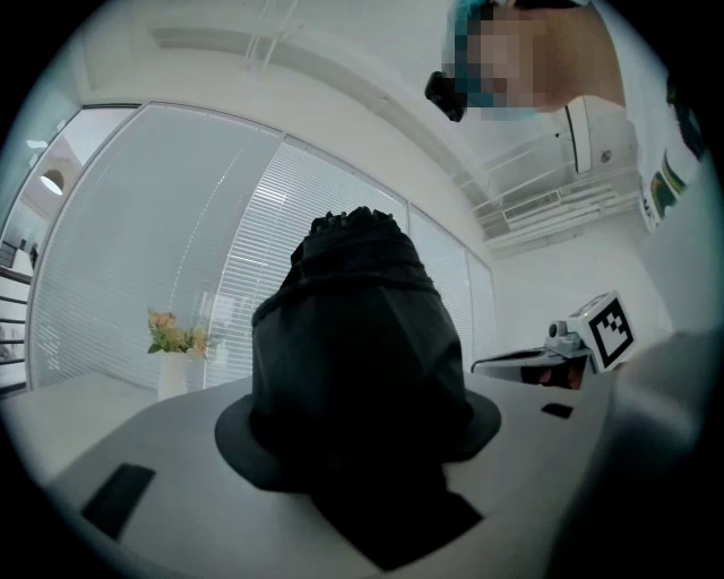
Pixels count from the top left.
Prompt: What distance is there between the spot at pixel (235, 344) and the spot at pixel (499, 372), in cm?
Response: About 76.9cm.

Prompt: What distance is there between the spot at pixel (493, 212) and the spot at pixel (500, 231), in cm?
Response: About 37.7cm.

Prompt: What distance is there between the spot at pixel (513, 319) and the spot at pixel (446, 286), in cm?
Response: About 204.5cm.

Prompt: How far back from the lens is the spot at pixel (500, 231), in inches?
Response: About 101.0in.

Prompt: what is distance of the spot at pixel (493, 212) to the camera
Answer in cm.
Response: About 251.1cm.

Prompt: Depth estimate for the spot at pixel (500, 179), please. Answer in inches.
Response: About 76.0in.

